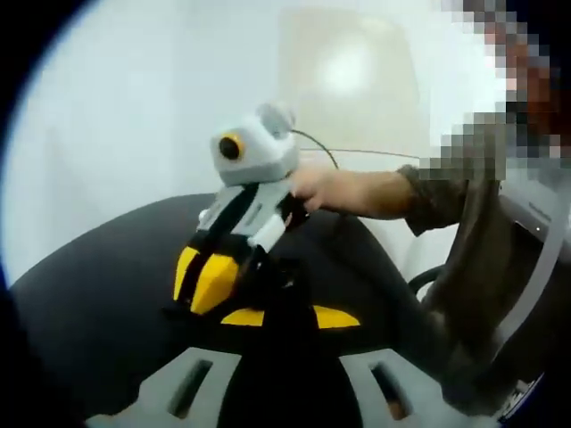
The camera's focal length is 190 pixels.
Q: Looking at this photo, is the surface at <347, 194> farther from the camera than the surface at <431, 108>?
A: no
Q: what depth is the surface at <259, 178> at
(in m) Number only.
A: 0.168
Q: Depth of the surface at <253, 202> from the viewer, in m? Number only.
A: 0.159
Q: How far back from the lens is the surface at <293, 241>, in m? Number only.
A: 0.245
Q: Work out how far the surface at <145, 173> is from the camera's viewpoint. (in m) Number only.
A: 0.540
